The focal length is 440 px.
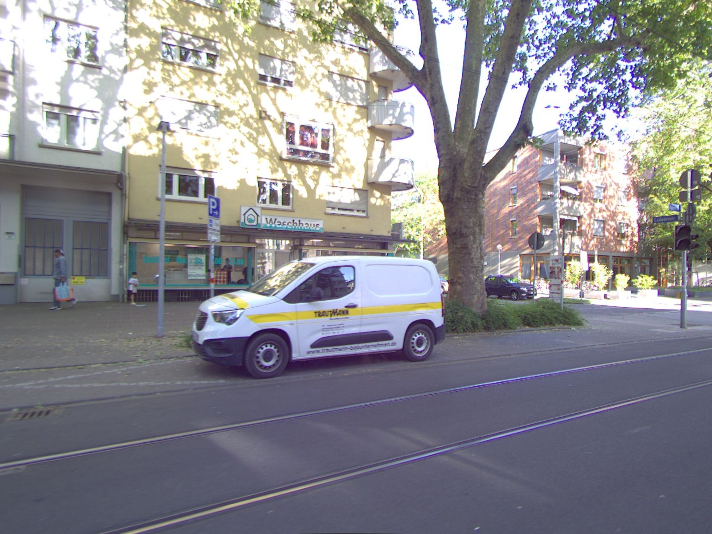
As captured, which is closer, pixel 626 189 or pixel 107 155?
pixel 107 155

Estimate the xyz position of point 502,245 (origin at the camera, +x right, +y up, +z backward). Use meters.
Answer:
(14.39, 1.98, -43.27)

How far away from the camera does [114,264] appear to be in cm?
1686

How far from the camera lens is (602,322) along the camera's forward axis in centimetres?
1341

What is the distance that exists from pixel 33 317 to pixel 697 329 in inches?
730

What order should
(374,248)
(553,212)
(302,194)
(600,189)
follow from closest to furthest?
(302,194), (374,248), (553,212), (600,189)

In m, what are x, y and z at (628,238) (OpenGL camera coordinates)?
(27.08, 2.69, -43.84)

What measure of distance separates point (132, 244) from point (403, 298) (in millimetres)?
17968

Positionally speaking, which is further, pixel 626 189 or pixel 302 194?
pixel 626 189

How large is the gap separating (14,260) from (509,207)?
38.7 m

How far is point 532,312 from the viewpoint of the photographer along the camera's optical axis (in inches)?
500

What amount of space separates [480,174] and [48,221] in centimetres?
1534

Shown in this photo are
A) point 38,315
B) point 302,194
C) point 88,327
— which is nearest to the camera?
point 88,327

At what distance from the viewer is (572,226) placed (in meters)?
41.2

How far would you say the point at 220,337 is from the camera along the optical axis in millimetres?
6157

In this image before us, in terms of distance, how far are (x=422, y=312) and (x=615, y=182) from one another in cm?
4332

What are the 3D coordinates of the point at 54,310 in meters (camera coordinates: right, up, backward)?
(-9.28, -1.29, -13.39)

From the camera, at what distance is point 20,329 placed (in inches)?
400

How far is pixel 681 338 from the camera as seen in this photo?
10605 millimetres

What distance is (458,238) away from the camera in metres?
11.3

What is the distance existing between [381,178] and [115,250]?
12291mm

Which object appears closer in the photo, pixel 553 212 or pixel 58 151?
pixel 58 151

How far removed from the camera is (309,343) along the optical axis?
6679mm
